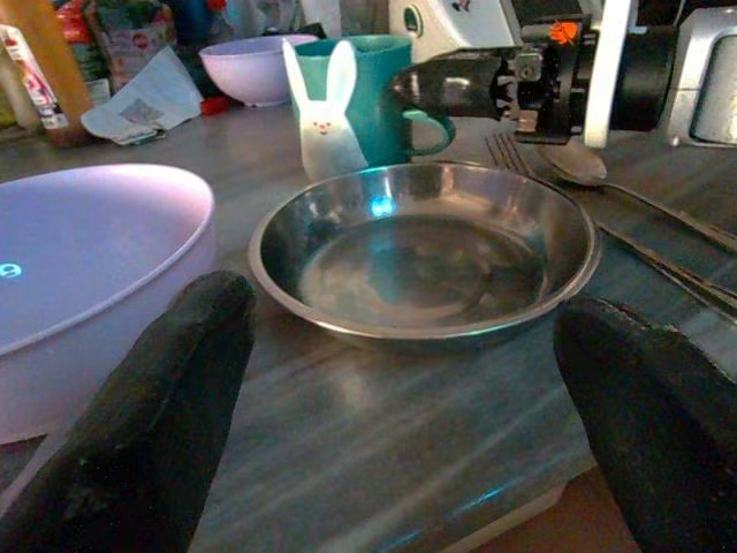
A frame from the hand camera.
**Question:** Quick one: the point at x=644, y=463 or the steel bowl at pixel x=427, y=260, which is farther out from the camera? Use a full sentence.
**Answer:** Of the two, the steel bowl at pixel x=427, y=260 and the point at x=644, y=463, the farther is the steel bowl at pixel x=427, y=260.

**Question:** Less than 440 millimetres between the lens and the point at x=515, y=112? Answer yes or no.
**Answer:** yes

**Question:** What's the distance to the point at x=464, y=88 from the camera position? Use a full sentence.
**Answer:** The distance from the camera to the point at x=464, y=88 comes out to 238 millimetres.

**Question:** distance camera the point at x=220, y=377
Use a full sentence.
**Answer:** The distance between the lens and the point at x=220, y=377 is 81 millimetres.

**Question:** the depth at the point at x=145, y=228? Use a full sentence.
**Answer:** The point at x=145, y=228 sits 221 millimetres from the camera.

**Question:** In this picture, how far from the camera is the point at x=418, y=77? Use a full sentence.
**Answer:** The range from the camera to the point at x=418, y=77 is 253 millimetres.

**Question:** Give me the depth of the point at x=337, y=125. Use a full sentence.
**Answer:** The estimated depth of the point at x=337, y=125 from the camera is 278 millimetres.

